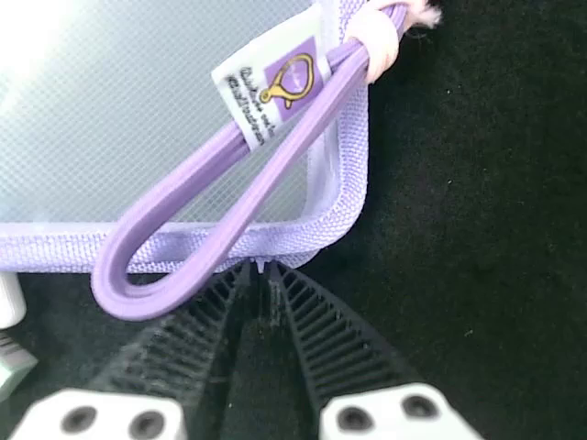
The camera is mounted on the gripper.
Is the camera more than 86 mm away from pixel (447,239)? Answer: Yep.
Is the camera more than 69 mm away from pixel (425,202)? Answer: Yep.
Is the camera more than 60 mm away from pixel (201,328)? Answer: Yep.
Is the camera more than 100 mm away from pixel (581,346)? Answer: Yep.
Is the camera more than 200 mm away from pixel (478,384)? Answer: Nope.
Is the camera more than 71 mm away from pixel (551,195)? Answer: Yep.
